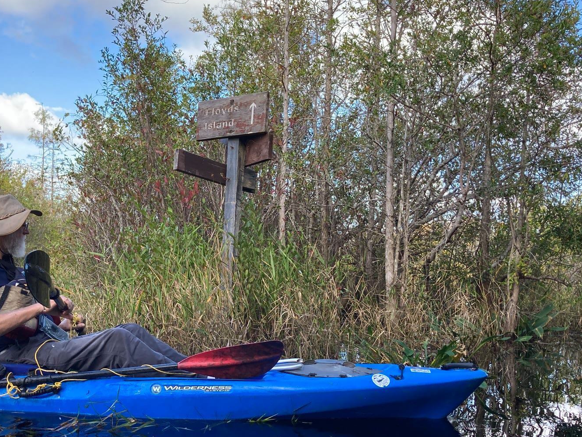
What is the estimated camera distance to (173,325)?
5283 millimetres

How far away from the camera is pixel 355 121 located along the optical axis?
795cm

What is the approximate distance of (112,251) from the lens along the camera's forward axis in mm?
6198

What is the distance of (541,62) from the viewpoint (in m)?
6.34

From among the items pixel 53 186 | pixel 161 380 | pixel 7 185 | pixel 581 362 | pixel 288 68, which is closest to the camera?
pixel 161 380

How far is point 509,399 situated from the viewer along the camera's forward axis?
4839 mm

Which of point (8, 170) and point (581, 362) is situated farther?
point (8, 170)

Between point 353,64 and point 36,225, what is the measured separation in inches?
705

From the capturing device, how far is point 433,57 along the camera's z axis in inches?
258

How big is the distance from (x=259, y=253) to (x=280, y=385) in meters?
2.02

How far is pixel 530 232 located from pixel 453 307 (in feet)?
4.93

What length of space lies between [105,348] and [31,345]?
0.55m

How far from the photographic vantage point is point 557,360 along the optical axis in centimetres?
686

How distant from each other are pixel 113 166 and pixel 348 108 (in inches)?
130

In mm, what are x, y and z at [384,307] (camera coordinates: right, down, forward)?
(1054, 1011, 6790)

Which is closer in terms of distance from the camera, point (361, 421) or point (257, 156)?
point (361, 421)

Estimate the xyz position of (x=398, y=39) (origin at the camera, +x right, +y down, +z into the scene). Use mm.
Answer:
(1135, -1901, 6627)

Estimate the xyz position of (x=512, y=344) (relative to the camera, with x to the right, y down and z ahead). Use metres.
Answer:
(2.57, 1.48, 7.07)

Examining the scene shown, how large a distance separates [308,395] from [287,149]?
4772 millimetres

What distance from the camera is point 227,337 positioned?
16.9 ft

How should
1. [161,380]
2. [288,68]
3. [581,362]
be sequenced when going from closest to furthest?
[161,380] → [581,362] → [288,68]

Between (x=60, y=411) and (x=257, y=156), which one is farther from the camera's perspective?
(x=257, y=156)

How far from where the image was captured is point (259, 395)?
3737mm
